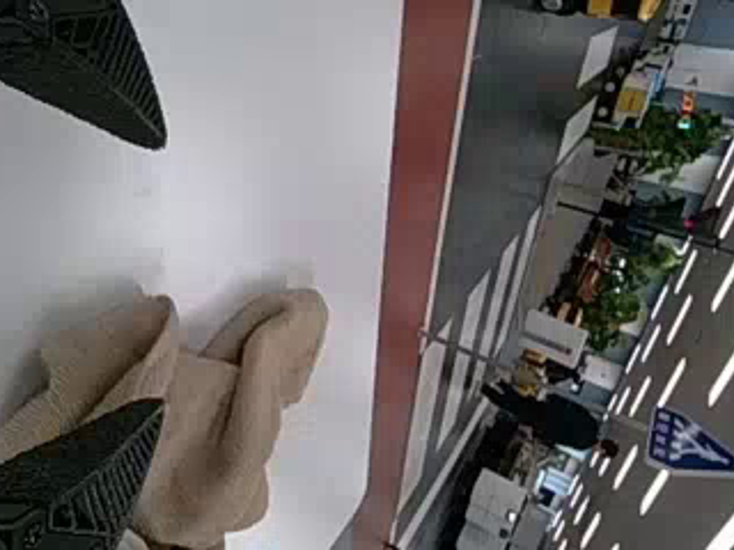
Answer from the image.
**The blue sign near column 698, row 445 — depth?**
About 2.79 meters

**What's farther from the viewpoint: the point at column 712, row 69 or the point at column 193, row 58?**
The point at column 712, row 69

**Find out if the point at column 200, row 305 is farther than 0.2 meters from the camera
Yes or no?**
Yes

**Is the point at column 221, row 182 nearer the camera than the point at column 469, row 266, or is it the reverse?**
The point at column 221, row 182

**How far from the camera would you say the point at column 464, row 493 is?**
About 8.71 meters

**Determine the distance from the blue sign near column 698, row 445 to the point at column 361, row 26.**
About 3.25 meters

